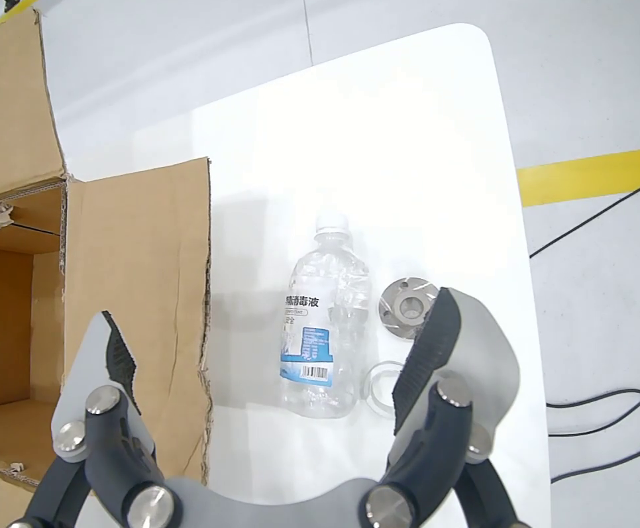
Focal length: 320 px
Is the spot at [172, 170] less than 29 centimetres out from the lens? yes
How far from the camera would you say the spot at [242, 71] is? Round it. It's about 106 centimetres away.
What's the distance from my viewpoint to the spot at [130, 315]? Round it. 20 centimetres from the camera.
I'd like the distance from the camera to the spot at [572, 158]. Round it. Approximately 81 centimetres.
